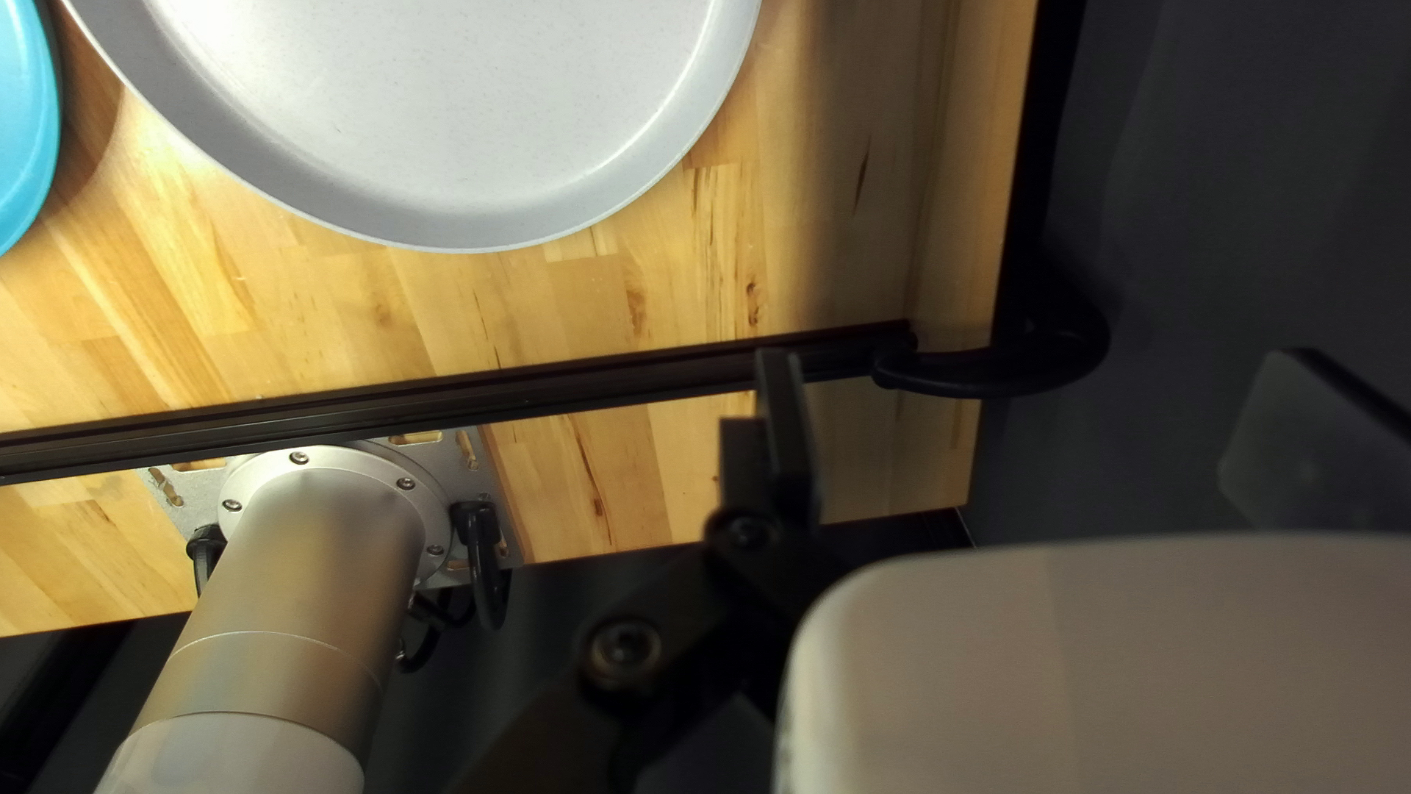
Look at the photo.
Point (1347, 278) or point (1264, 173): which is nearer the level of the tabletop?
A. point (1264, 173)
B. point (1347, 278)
A

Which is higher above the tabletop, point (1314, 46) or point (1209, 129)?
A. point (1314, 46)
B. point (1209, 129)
A

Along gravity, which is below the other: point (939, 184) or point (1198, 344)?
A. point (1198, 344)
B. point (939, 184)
B

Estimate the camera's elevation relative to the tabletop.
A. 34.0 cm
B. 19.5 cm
A

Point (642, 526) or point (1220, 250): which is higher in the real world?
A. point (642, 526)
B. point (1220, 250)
B

